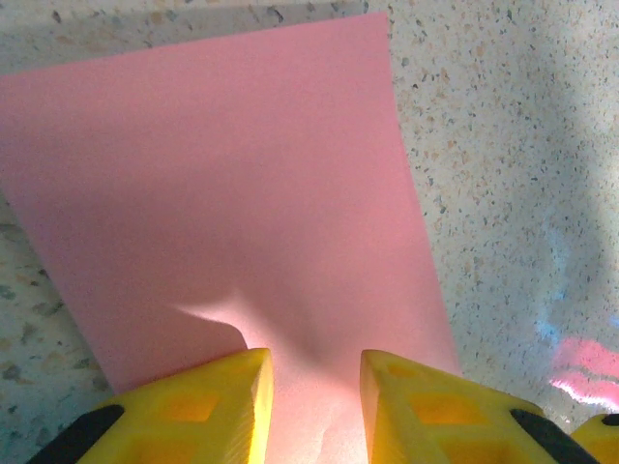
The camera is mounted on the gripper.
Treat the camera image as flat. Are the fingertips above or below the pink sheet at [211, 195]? below
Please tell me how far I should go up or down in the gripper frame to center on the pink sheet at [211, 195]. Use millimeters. up: 41
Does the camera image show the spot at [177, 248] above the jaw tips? yes
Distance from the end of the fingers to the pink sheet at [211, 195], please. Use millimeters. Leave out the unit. 49
